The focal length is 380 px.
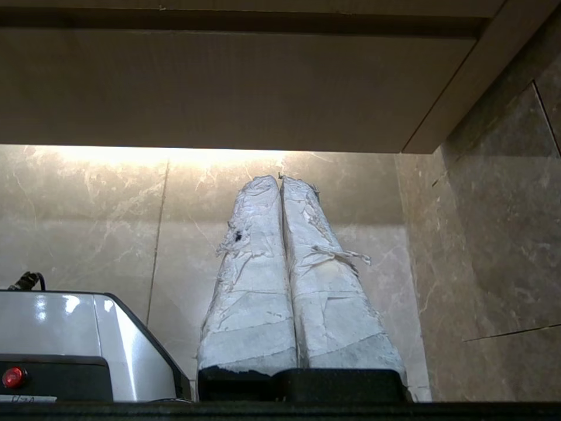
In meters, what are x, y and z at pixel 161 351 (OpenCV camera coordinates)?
(-0.175, 0.207, 0.537)

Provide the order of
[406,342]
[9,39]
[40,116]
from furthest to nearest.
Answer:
[406,342], [40,116], [9,39]

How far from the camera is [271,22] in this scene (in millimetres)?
449

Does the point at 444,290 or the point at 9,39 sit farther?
the point at 444,290

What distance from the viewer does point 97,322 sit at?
1.712 feet

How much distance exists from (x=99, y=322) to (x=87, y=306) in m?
0.030

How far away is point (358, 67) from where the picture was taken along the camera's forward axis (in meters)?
0.519

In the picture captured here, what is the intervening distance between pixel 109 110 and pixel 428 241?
0.642m

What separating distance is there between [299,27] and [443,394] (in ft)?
2.224

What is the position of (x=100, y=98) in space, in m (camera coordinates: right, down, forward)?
(-0.275, -0.173, 0.550)

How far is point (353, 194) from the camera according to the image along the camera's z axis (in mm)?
913

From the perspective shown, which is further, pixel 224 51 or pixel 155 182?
pixel 155 182

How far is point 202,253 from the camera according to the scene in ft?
2.674

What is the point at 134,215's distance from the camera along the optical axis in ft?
2.739

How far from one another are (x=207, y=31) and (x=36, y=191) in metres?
0.640

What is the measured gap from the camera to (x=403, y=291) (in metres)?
0.821

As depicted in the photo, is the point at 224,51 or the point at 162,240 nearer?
the point at 224,51

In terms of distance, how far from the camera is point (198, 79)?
52.6 cm

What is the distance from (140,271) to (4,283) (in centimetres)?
28.6

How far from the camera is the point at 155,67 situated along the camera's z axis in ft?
1.637

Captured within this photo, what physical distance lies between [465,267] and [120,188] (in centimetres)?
73.3

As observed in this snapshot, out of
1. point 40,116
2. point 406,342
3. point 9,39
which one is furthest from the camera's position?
point 406,342

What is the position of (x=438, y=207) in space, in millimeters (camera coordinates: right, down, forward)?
(296, -6, 736)
